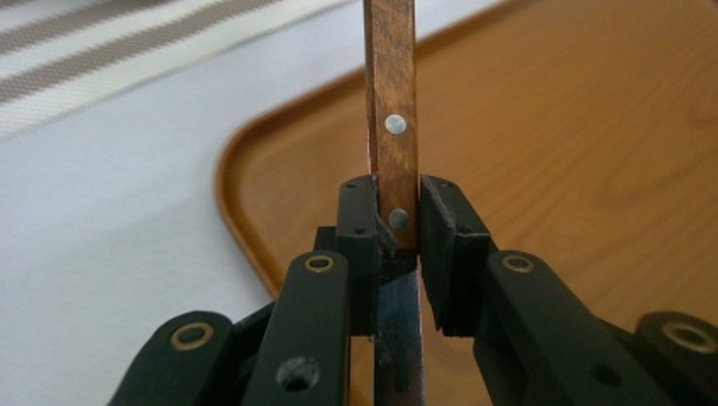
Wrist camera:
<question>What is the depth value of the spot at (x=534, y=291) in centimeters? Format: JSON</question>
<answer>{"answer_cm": 6.2}</answer>
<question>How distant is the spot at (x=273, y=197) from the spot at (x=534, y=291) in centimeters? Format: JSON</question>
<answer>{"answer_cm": 11.8}</answer>
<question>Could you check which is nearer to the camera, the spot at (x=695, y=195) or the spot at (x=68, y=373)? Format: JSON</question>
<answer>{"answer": "spot at (x=68, y=373)"}</answer>
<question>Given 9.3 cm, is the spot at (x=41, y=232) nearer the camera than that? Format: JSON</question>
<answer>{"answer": false}</answer>
